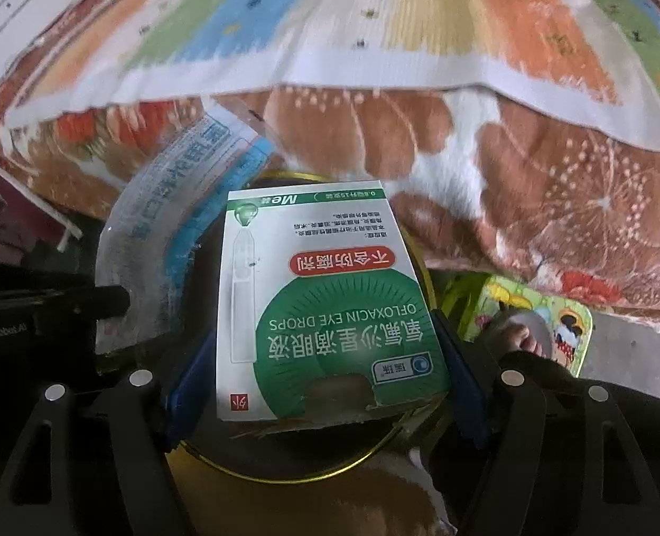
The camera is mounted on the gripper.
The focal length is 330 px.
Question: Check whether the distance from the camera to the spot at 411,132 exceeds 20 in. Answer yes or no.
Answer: no

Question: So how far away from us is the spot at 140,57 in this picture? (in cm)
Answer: 27.3 cm

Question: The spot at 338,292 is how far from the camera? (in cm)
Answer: 10.2 cm

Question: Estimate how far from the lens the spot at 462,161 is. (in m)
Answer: 0.206 m

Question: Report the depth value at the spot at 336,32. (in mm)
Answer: 216 mm

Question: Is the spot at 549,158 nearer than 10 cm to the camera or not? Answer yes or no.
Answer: no

